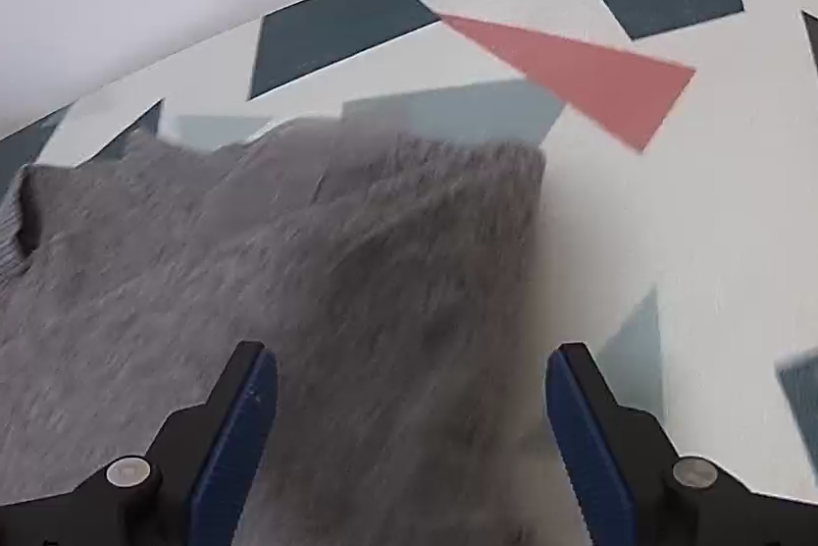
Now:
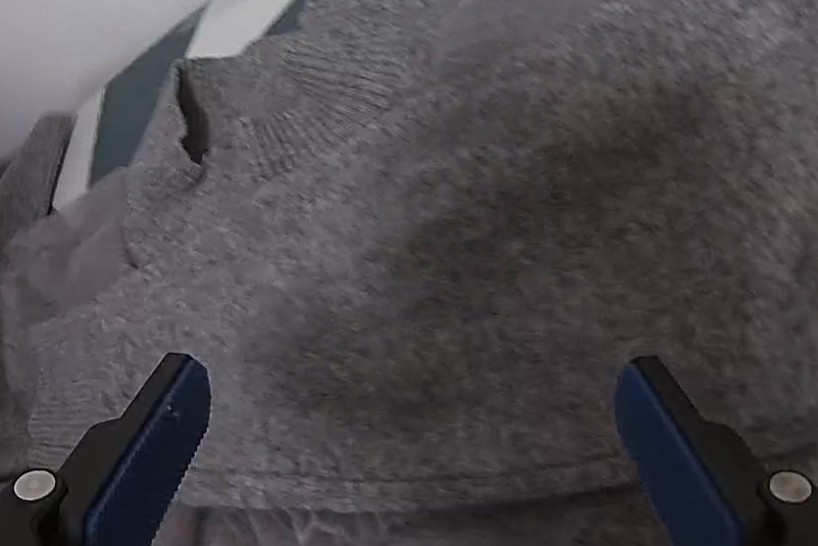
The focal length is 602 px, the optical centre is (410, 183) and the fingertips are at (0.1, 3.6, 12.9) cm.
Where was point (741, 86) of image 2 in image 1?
[372, 295]
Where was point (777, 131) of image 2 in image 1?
[391, 335]
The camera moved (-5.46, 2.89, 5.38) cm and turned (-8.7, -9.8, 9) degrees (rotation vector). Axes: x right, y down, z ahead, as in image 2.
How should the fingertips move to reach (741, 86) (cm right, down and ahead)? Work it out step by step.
In image 1: (372, 295)
Lens distortion: too large to triangulate
Depth ≈ 13.2 cm
Right of the camera ≈ 8.2 cm
Down from the camera ≈ -2.4 cm
From the fingertips = (right, down, depth) - fingertips = (8.2, -2.4, 13.2) - (0.1, 3.6, 12.9) = (8.1, -6.0, 0.3) cm
Between the fingers? no
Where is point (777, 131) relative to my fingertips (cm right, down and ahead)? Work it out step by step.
In image 1: (391, 335)
Lens distortion: too large to triangulate
Depth ≈ 12.3 cm
Right of the camera ≈ 8.7 cm
Down from the camera ≈ -1.2 cm
From the fingertips = (right, down, depth) - fingertips = (8.7, -1.2, 12.3) - (0.1, 3.6, 12.9) = (8.6, -4.8, -0.6) cm
Between the fingers? no
